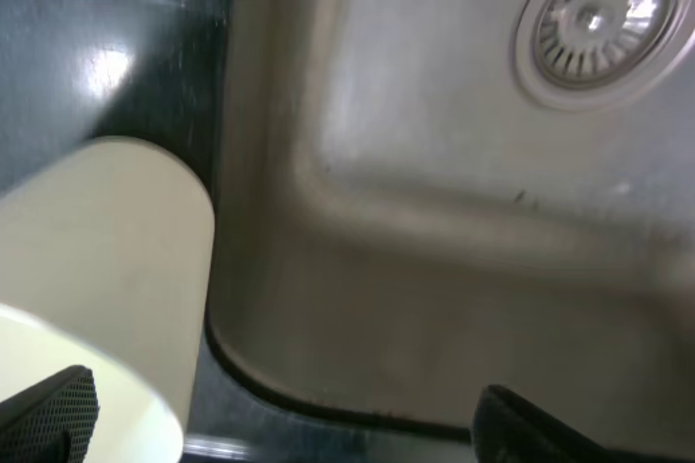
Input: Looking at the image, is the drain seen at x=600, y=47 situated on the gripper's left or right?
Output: I'd say right.
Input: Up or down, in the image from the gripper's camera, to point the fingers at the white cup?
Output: Camera frame says up.
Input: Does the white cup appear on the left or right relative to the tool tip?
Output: That's left.
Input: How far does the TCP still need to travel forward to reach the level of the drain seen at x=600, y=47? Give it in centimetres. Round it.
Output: 25cm.
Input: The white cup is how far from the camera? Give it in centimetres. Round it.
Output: The white cup sits about 9cm away.
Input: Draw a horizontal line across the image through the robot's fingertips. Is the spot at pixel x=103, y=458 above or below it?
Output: The spot at pixel x=103, y=458 appears below the robot's fingertips in the image.
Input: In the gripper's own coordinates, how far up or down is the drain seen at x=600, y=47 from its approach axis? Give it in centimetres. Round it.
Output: Shift 6cm up.
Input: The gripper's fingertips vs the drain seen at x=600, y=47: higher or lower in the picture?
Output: The gripper's fingertips are lower in the picture.
